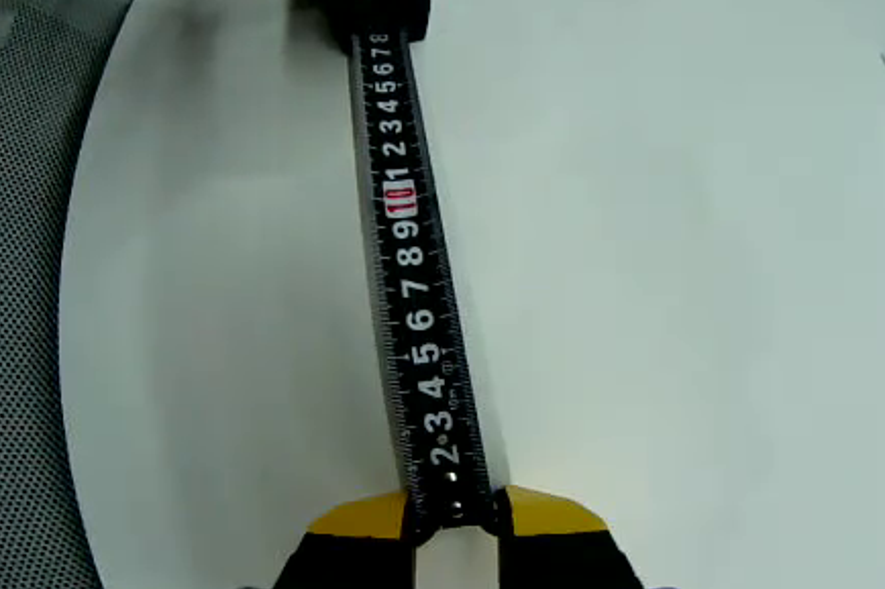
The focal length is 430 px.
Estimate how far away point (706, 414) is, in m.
0.13
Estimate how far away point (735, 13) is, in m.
0.18
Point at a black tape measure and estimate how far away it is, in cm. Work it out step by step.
Position in the image: (419, 325)
Endpoints: (374, 287), (450, 274)
Size in the image = sqrt((450 - 374)^2 + (287 - 274)^2) = 77 px
True size: about 2.3 cm
Distance from the camera = focal length * true size / size in the image = 430 * 2.3 / 77 = 12.8 cm
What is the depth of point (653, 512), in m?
0.12
